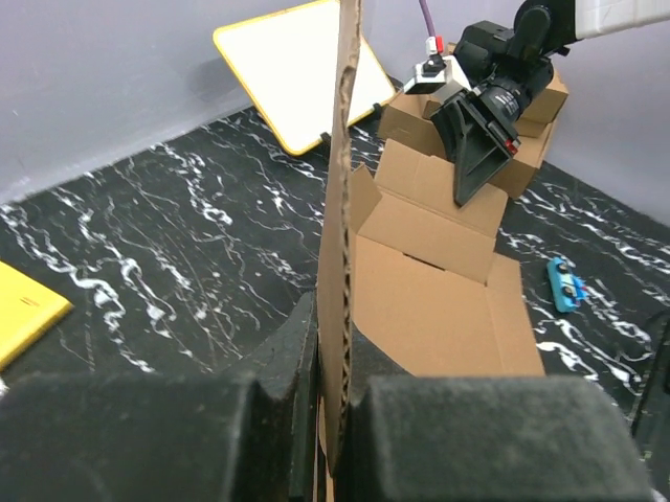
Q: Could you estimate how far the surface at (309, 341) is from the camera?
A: 10.1 cm
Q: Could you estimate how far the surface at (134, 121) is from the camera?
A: 60.0 cm
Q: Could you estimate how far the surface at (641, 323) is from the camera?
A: 52.9 cm
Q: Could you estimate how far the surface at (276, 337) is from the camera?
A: 10.2 cm
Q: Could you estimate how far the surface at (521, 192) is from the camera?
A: 65.1 cm
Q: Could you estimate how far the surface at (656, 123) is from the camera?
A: 64.7 cm
